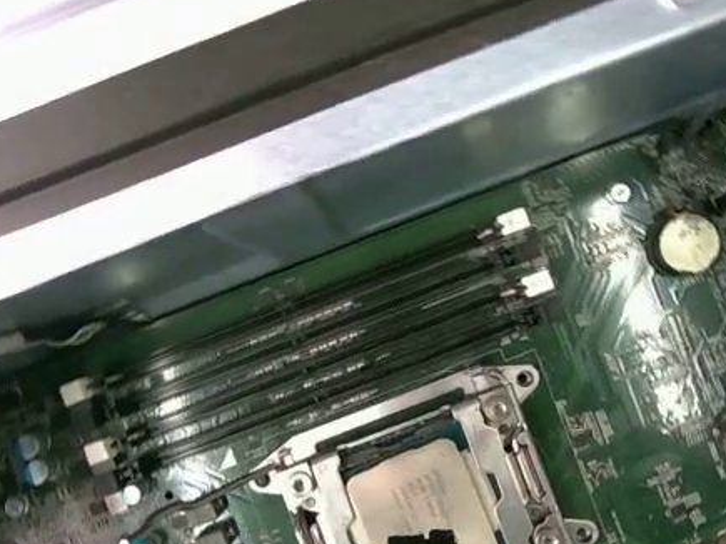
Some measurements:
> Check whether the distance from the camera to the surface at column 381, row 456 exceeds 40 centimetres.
Nope.
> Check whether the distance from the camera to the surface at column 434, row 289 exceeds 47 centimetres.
Nope.
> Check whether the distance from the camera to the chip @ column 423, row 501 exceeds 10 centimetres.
Yep.
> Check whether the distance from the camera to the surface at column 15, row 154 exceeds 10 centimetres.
Nope.
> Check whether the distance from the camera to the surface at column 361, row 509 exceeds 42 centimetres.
Nope.
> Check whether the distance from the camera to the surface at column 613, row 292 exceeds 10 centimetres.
Yep.
